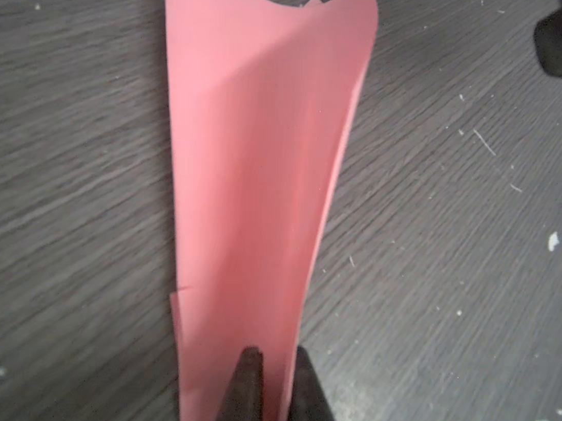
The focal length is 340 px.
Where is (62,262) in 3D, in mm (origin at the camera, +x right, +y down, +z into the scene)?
(-57, 12, 90)

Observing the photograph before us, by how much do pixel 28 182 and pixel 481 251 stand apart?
169 millimetres

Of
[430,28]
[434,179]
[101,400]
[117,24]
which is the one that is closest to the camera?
[101,400]

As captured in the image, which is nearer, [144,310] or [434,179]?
[144,310]

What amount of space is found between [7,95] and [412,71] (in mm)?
164

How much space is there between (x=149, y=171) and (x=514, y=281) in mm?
157

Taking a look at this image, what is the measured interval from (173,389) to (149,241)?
37 millimetres

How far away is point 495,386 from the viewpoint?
0.14m

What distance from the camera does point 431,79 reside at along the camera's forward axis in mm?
171

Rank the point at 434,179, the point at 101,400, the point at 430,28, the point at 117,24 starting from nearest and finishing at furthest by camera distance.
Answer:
1. the point at 101,400
2. the point at 117,24
3. the point at 434,179
4. the point at 430,28

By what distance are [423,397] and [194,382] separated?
0.258 ft

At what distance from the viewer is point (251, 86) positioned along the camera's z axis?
0.407ft

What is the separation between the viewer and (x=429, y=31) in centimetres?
18.1

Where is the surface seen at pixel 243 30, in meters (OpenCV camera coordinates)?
(-0.015, -0.067, 0.129)

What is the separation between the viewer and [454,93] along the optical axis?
0.18m

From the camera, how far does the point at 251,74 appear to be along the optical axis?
0.412ft

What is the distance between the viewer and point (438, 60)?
17.8 centimetres

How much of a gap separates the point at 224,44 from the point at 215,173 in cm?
4.9

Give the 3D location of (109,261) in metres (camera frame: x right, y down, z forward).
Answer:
(-0.047, 0.013, 0.094)

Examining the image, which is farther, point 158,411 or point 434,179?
point 434,179

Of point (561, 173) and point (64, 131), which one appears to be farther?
point (561, 173)

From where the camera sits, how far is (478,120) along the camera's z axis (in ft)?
0.58

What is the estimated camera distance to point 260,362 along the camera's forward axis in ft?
0.30
